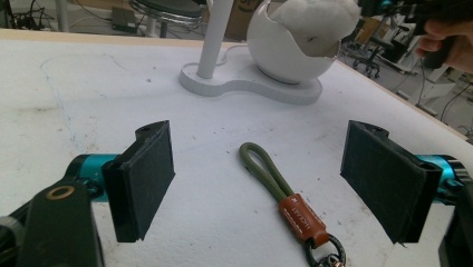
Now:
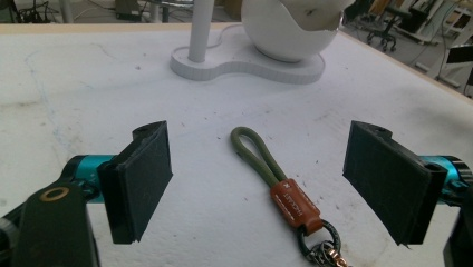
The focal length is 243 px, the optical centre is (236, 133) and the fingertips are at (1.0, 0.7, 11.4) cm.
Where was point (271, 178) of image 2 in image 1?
[279, 193]
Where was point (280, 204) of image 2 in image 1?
[288, 218]
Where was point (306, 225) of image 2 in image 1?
[313, 238]
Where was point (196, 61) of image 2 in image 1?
[205, 78]
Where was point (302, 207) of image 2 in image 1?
[309, 221]
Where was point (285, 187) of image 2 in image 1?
[292, 201]
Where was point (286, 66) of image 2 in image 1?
[286, 87]
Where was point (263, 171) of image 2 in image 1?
[271, 186]
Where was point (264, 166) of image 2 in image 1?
[272, 181]
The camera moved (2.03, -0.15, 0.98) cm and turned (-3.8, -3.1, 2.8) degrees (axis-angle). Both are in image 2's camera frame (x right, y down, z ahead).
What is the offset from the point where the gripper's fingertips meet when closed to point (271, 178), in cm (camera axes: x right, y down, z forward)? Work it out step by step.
In image 1: (279, 193)
Lens distortion: small
Without the rotation = (279, 193) rotated by (3.8, 3.1, -2.8) degrees = (295, 174)
Parallax in x = 295 - 271 = 24 px
Pixels from centre = 295 - 236 = 59 px
Depth = (focal length * move right - pixels from centre * move ahead) / parallax = (243 * 2.03 - 59 * 0.98) / 24 = (493.29 - 57.82) / 24 = 435.47 / 24 = 18.1 cm
Right of the camera = (x - centre x) * depth / focal length = (271 - 236) * 18.1 / 243 = 2.6 cm
Down from the camera = (y - centre y) * depth / focal length = (178 - 133) * 18.1 / 243 = 3.4 cm
From the fingertips = (right, down, depth) - fingertips = (2.6, 3.4, 18.1) - (1.0, 0.7, 11.4) = (1.6, 2.7, 6.7) cm
If I closed now, would that point be between the fingertips? no
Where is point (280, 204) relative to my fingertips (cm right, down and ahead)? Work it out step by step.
In image 1: (288, 218)
Lens distortion: small
Without the rotation = (288, 218) rotated by (3.8, 3.1, -2.8) degrees = (304, 198)
Parallax in x = 304 - 280 = 24 px
Pixels from centre = 304 - 236 = 68 px
Depth = (focal length * move right - pixels from centre * move ahead) / parallax = (243 * 2.03 - 68 * 0.98) / 24 = (493.29 - 66.64) / 24 = 426.65 / 24 = 17.8 cm
Right of the camera = (x - centre x) * depth / focal length = (280 - 236) * 17.8 / 243 = 3.2 cm
Down from the camera = (y - centre y) * depth / focal length = (204 - 133) * 17.8 / 243 = 5.2 cm
From the fingertips = (right, down, depth) - fingertips = (3.2, 5.2, 17.8) - (1.0, 0.7, 11.4) = (2.2, 4.5, 6.4) cm
If I closed now, would that point be between the fingertips? no
